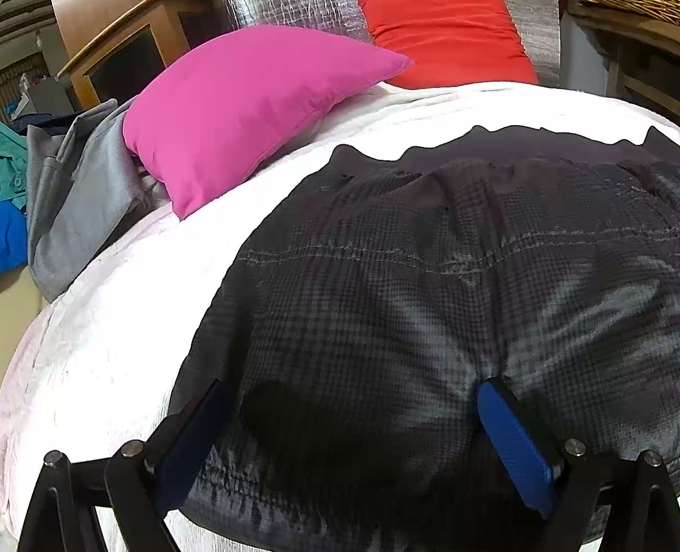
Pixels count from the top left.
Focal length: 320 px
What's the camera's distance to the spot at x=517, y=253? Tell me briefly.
The camera is separated from the spot at x=517, y=253 by 0.124 meters.

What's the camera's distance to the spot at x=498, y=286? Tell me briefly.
The camera is separated from the spot at x=498, y=286 by 0.120 meters.

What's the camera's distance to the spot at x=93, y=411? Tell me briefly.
The camera is separated from the spot at x=93, y=411 by 0.196 meters.

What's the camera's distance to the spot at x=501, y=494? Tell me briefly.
The camera is separated from the spot at x=501, y=494 by 0.079 meters.

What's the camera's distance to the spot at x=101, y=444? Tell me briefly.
The camera is separated from the spot at x=101, y=444 by 0.171 meters.

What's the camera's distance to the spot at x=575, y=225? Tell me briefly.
The camera is separated from the spot at x=575, y=225 by 0.123 meters.

